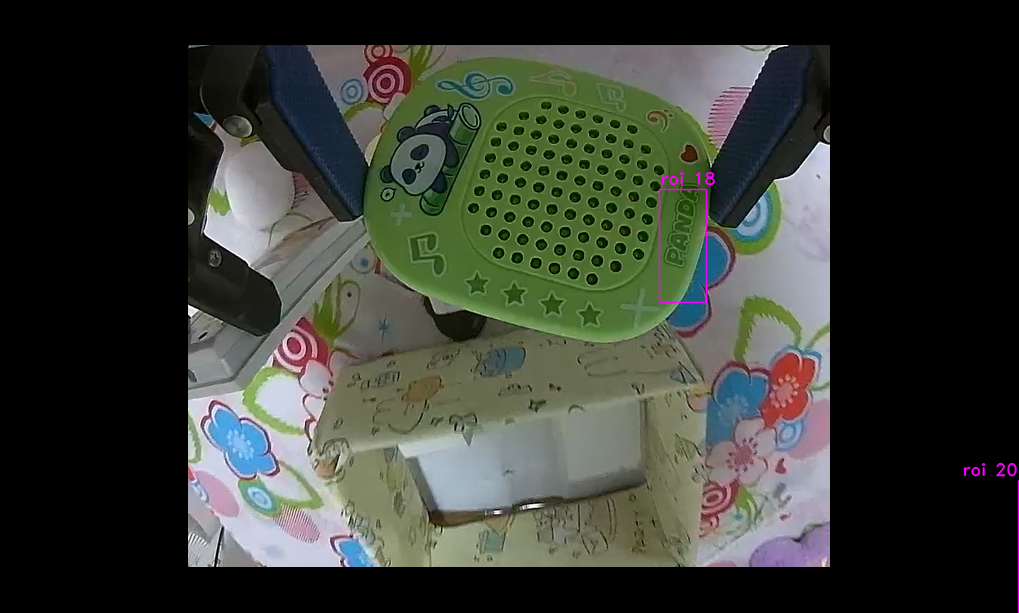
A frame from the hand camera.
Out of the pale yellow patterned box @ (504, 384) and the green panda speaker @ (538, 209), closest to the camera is the green panda speaker.
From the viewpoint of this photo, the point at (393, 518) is 24.7 centimeters away.
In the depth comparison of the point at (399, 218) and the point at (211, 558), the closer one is the point at (399, 218).
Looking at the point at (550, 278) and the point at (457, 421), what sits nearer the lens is the point at (550, 278).
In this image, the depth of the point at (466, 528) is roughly 29.8 centimeters.
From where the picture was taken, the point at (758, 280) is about 25.7 centimeters away.
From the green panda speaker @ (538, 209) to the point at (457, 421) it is 11.3 centimeters.
